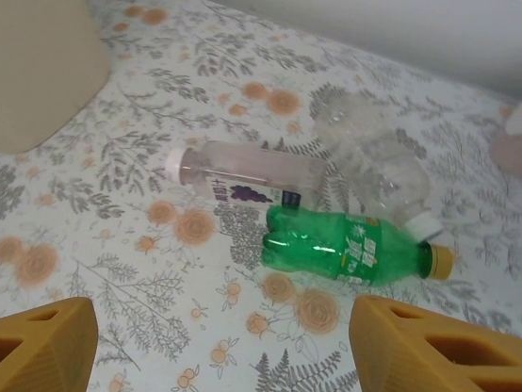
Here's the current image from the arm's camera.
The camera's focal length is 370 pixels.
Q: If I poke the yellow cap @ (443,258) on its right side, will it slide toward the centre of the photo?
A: yes
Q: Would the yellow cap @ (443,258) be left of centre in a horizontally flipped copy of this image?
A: yes
